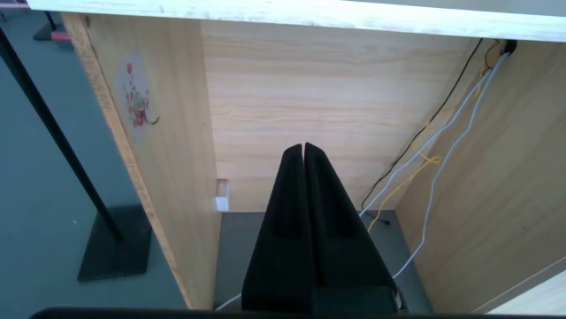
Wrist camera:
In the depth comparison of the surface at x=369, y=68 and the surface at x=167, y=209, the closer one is the surface at x=167, y=209.
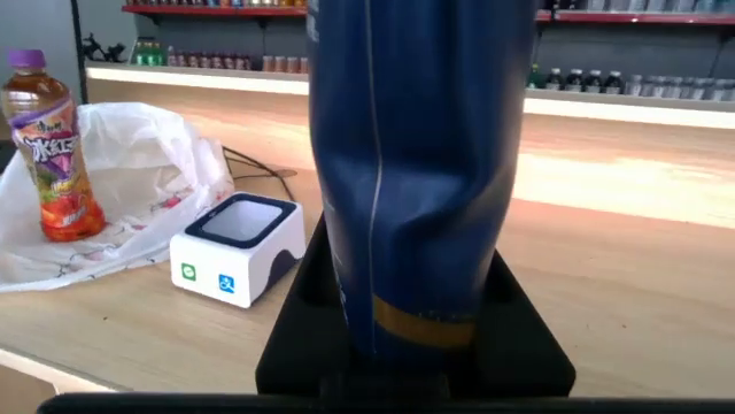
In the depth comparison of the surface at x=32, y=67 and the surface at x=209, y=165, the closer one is the surface at x=32, y=67.
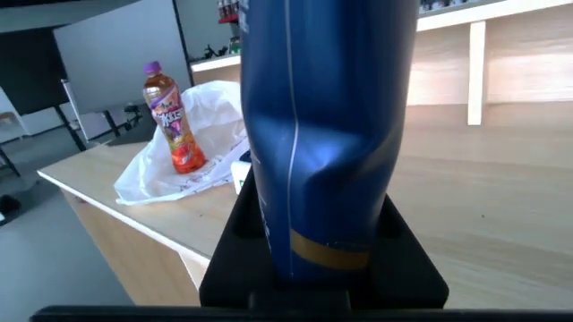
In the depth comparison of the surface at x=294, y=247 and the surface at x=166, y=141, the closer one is the surface at x=294, y=247.
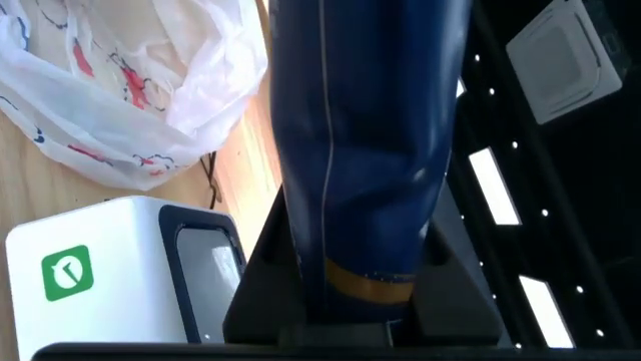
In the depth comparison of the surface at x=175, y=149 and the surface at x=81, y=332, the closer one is the surface at x=81, y=332.
